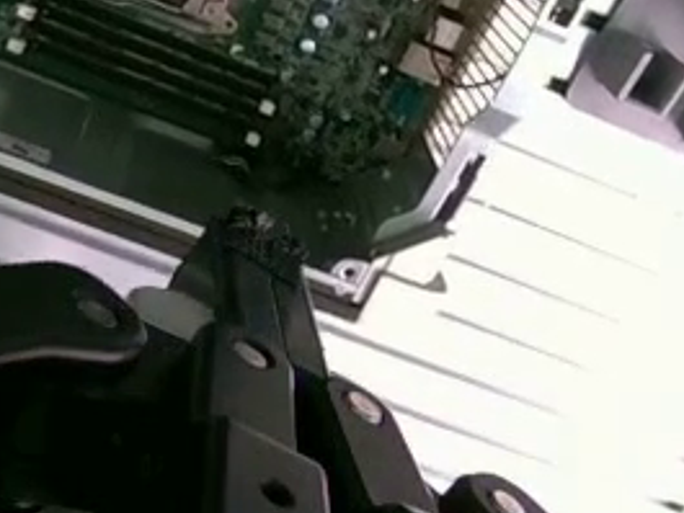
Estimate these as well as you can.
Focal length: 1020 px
Of the surface at (223, 266) and the surface at (403, 457), the camera is farther from the surface at (223, 266).
From the viewpoint of this photo, the surface at (34, 496) is 10.4 cm away.
Relative to the camera, the surface at (682, 47) sits at a depth of 62.6 cm.
The distance separating the surface at (437, 357) and the surface at (223, 266) is roughly 57.9 cm.
For the surface at (437, 357) versus the surface at (114, 351), closer to the camera is the surface at (114, 351).
